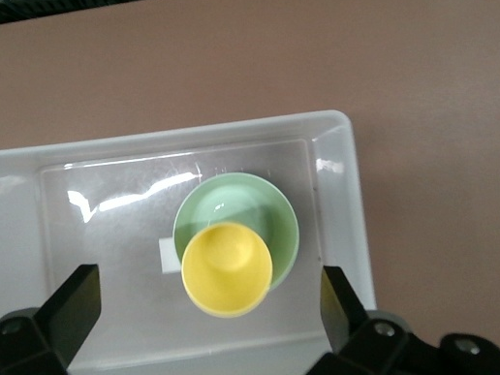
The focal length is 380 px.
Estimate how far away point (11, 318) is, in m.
0.107
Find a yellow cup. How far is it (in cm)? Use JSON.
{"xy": [226, 259], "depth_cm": 35.8}
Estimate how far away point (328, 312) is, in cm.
13.7
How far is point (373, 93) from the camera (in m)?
0.416
